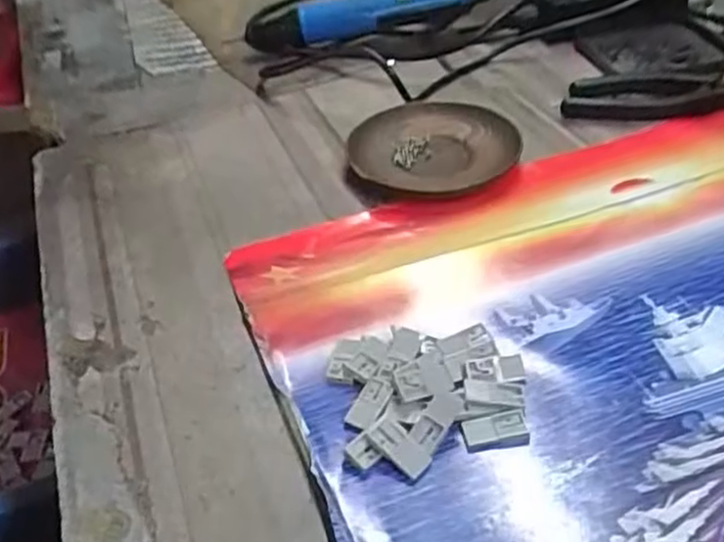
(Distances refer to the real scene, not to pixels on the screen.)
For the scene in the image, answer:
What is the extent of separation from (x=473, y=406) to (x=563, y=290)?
3.98 inches

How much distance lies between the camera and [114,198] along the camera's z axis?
49.9cm

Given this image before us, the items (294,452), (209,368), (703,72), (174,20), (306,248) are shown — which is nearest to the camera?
(294,452)

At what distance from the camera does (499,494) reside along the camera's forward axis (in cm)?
29.9

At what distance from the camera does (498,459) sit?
0.31m

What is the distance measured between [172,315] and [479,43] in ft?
1.34

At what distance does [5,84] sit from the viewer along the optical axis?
134.4 centimetres

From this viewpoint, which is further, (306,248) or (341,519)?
(306,248)

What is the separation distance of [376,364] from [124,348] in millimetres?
137

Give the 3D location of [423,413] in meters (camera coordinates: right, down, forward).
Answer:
(0.028, 0.064, 0.325)

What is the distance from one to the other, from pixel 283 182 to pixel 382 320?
0.561ft

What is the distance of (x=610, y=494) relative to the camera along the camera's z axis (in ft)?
0.97

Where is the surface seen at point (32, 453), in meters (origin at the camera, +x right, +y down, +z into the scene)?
(-0.248, 0.138, 0.543)

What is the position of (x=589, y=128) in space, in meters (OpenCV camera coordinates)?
(0.166, -0.104, 0.527)

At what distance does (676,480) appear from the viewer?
30.0 cm

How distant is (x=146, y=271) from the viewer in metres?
0.42

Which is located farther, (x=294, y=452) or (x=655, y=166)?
(x=655, y=166)

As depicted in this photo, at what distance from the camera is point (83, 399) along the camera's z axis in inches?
14.01

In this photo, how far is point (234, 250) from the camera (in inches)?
17.04

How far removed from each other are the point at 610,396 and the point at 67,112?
516 millimetres

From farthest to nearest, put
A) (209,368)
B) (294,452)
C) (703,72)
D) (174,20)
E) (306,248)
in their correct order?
(174,20) > (703,72) > (306,248) > (209,368) > (294,452)

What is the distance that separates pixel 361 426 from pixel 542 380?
9.0 cm

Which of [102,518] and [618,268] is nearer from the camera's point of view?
[102,518]
